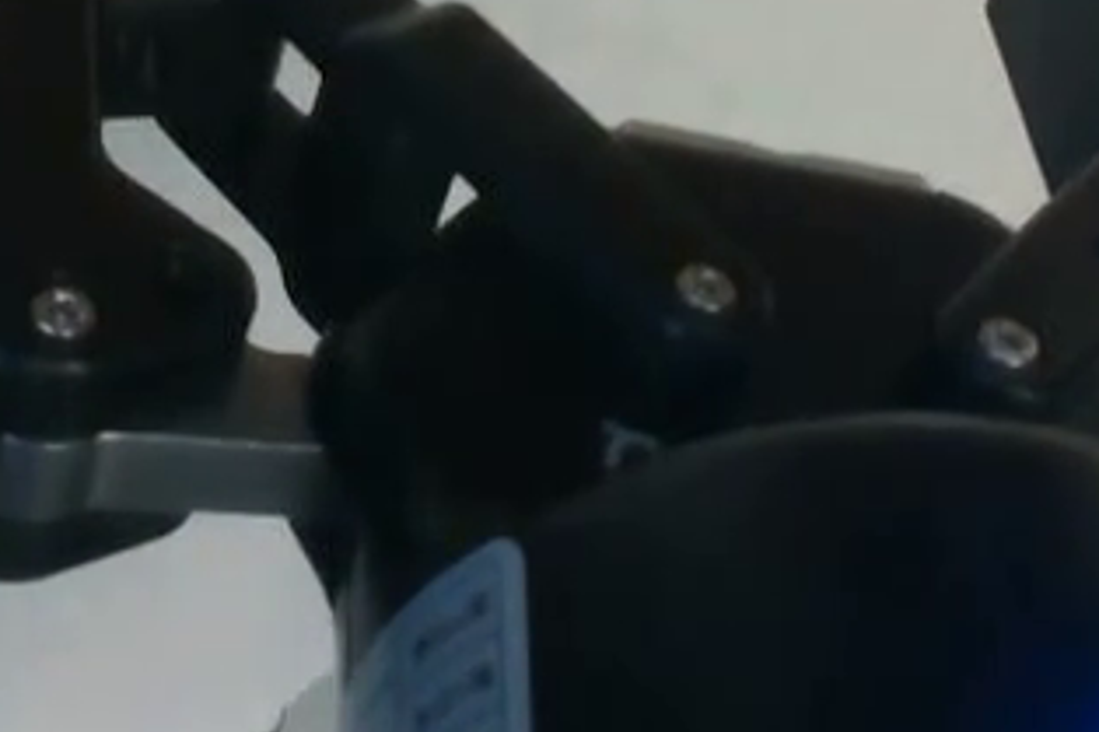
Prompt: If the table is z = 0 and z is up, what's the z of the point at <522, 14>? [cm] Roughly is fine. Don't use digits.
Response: zero centimetres

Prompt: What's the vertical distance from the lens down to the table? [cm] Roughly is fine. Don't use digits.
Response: thirty-seven centimetres

